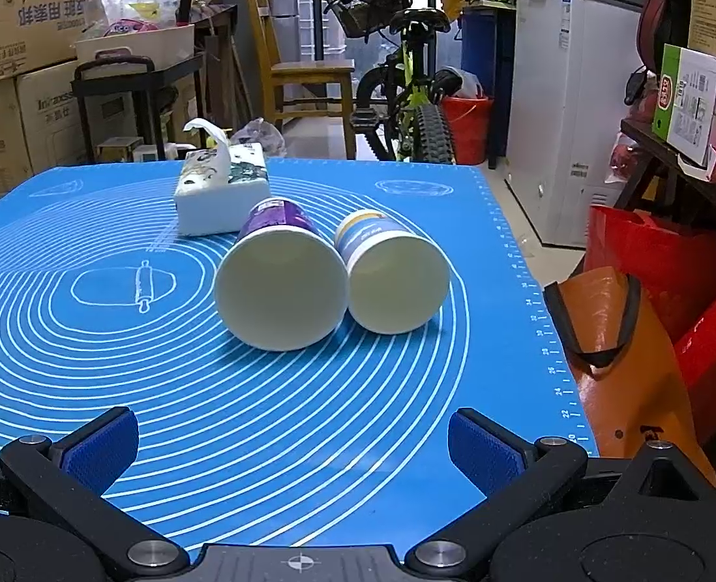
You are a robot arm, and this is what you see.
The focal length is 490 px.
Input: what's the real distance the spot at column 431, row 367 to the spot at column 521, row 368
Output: About 5.8 cm.
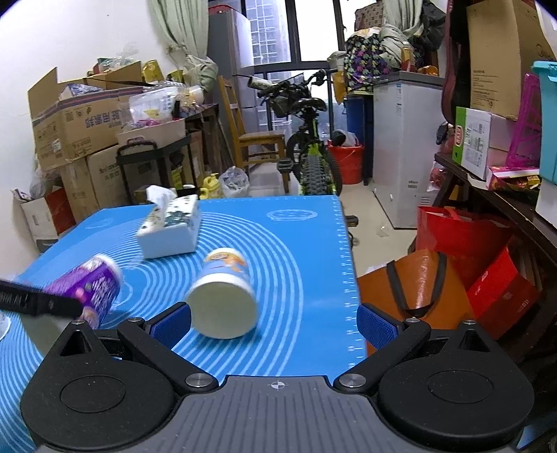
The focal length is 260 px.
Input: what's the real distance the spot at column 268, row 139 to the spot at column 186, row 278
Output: About 163.0 cm.
